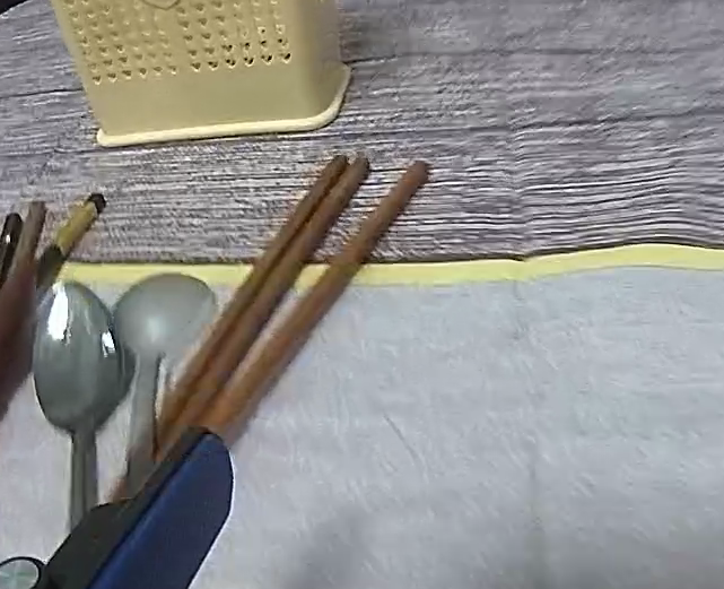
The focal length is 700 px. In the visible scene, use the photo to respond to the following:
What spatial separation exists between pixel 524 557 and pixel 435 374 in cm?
6.4

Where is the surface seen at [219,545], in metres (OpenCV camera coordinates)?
(-0.039, 0.065, 0.172)

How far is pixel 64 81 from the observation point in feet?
1.372

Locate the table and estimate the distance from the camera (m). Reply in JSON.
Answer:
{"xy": [619, 67], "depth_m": 0.317}

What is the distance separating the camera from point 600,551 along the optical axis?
15.1 cm

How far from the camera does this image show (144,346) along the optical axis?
231 mm

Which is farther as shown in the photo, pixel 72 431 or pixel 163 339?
pixel 163 339

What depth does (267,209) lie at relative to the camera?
27.8 centimetres

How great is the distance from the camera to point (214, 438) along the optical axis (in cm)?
11.3

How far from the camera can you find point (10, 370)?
23.2 cm

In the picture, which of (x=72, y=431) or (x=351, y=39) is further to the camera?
(x=351, y=39)

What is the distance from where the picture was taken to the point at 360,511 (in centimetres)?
17.3

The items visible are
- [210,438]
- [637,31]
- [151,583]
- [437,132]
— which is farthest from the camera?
[637,31]

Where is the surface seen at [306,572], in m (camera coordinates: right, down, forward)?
(-0.016, 0.069, 0.163)

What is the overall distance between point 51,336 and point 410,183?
145mm

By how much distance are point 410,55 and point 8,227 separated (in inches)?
8.81

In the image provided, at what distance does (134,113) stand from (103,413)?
17.4 centimetres

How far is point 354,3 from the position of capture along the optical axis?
1.401 ft
